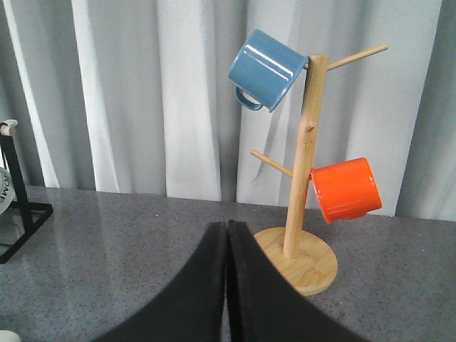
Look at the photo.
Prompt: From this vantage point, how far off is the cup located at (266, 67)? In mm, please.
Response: 374 millimeters

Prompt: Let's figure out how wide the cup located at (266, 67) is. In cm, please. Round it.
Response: 7 centimeters

